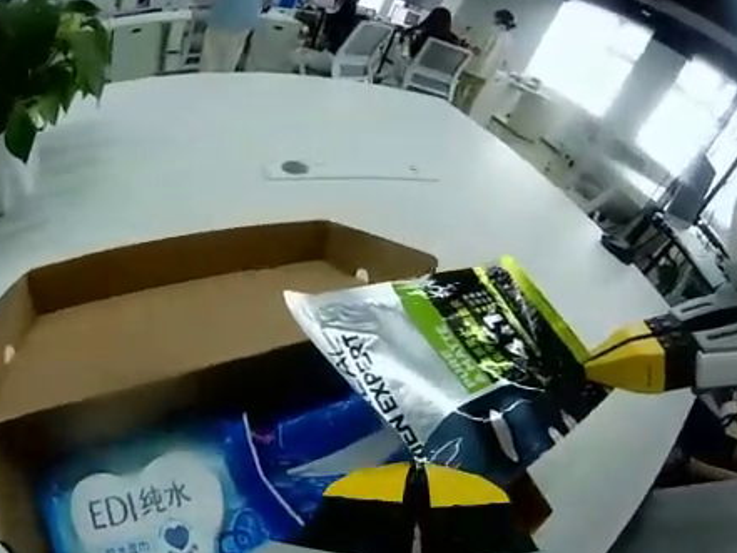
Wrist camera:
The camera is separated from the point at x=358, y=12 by 204.0 cm.
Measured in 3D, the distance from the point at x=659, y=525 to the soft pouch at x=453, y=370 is 34.0 cm.
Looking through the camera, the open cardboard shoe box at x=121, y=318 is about 21.3 cm away.
